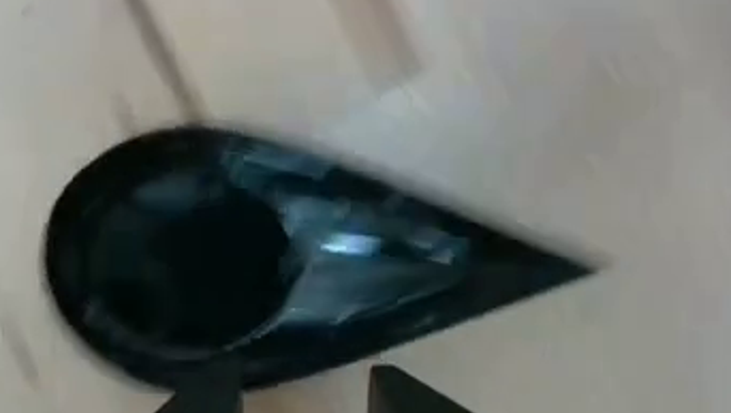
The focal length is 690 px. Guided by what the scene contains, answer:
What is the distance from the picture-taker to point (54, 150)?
134 mm

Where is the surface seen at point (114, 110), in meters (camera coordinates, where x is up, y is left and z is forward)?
(0.020, 0.051, 0.136)

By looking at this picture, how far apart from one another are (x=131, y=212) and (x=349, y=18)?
5.8 cm

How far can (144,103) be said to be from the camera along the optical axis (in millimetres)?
136

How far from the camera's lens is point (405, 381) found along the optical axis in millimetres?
98

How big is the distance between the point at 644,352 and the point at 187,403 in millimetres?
99

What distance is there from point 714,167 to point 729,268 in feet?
0.07

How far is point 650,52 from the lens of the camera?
0.15 metres

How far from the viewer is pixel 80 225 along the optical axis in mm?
132

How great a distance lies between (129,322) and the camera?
5.16 inches

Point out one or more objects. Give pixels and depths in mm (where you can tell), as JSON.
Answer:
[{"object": "teardrop plate", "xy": [244, 369]}, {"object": "dark teardrop-shaped mini plate", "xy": [266, 266], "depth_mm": 134}]

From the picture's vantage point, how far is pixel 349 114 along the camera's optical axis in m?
0.14

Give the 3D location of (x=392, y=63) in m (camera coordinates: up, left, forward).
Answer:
(0.028, -0.004, 0.143)

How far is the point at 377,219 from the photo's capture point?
13.8 cm

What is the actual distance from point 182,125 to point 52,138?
27mm
